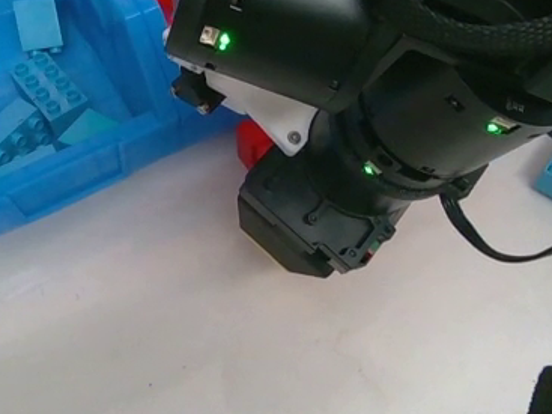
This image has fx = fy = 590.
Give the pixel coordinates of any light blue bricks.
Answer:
(3, 119)
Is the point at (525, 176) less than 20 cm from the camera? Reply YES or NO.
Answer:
NO
